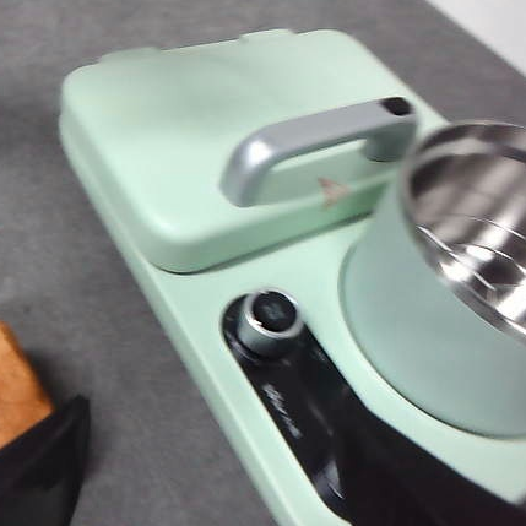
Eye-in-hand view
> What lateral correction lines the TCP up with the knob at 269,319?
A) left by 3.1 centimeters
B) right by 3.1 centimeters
B
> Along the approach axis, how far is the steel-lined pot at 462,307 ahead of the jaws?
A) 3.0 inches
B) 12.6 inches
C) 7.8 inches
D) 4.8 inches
D
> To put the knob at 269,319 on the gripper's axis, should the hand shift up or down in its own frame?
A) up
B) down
B
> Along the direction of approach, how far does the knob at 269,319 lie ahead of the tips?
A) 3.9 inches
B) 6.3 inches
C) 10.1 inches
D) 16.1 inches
B
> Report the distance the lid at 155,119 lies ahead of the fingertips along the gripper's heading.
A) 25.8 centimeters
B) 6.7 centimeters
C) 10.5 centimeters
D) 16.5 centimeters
A
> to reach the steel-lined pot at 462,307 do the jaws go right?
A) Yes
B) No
A
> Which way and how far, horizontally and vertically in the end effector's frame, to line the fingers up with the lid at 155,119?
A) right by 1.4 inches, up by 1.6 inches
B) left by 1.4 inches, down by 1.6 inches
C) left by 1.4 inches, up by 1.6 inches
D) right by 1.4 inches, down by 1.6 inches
C
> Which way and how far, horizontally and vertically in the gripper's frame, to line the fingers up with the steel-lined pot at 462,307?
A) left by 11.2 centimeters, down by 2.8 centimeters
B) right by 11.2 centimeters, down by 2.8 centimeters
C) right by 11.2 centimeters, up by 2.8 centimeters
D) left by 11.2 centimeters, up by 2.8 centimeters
B
